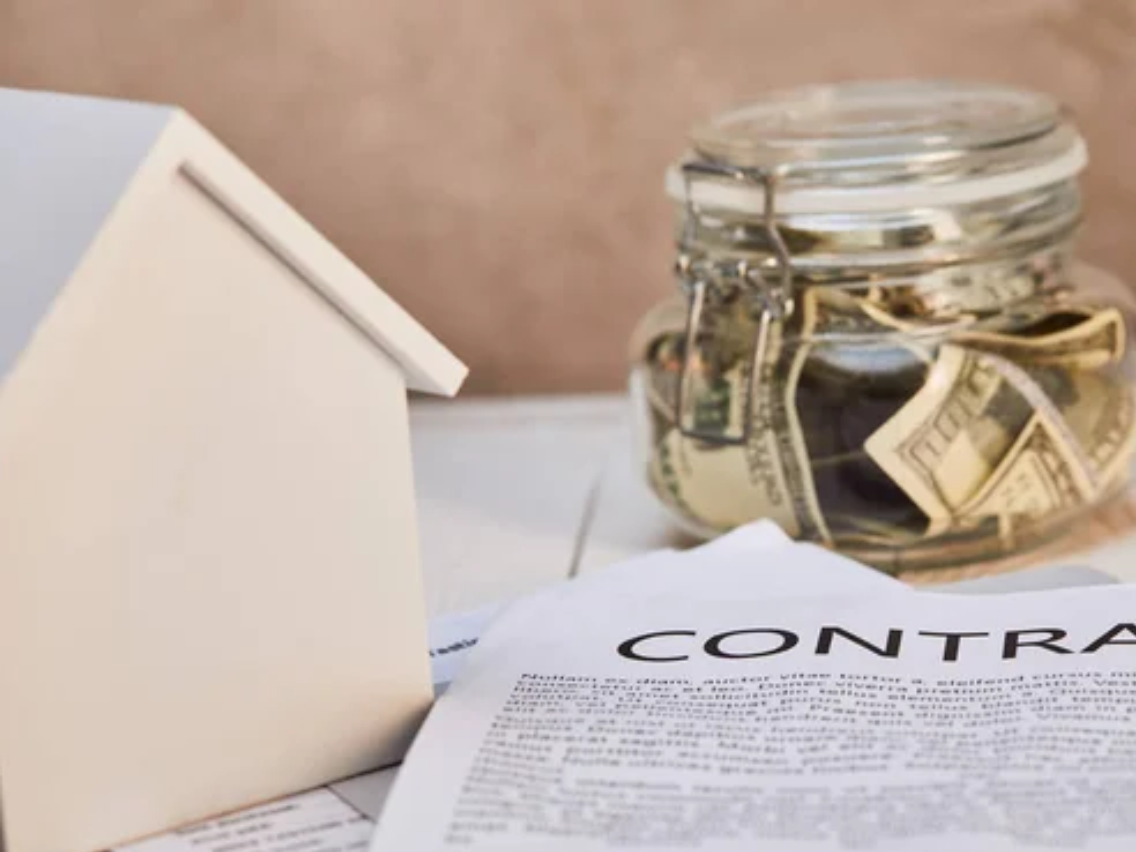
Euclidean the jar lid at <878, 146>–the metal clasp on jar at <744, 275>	41 millimetres
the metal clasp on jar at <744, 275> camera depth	651 millimetres
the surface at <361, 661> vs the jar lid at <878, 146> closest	the surface at <361, 661>
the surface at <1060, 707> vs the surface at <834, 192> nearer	the surface at <1060, 707>
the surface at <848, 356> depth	641 millimetres
